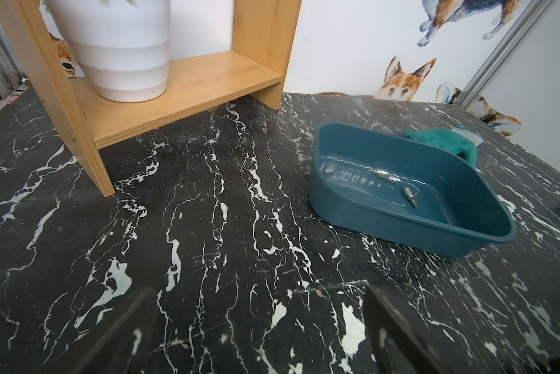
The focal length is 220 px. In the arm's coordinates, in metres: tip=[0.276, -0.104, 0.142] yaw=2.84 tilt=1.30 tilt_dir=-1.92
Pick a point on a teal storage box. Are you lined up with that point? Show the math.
Teal storage box: pixel (459, 218)
Going straight down, the gripper lands at: (235, 361)
Error right in the image ≈ 0.316 m
Error up in the image ≈ 0.160 m
Image right, in the arm's axes = (cos(yaw), sin(yaw)) = (cos(2.84), sin(2.84)) = (-0.955, 0.297)
Image up, in the arm's axes = (-sin(yaw), cos(yaw)) = (-0.297, -0.955)
Move = error right × image right + error up × image up = 0.316 × (-0.955, 0.297) + 0.160 × (-0.297, -0.955) = (-0.349, -0.059) m
Target = tip + move = (0.276, -0.104) + (-0.349, -0.059) = (-0.073, -0.163) m
Distance to move = √((-0.349)² + (-0.059)²) = 0.354 m
Lined up (within 0.02 m)? 0.354 ≥ 0.02, so no
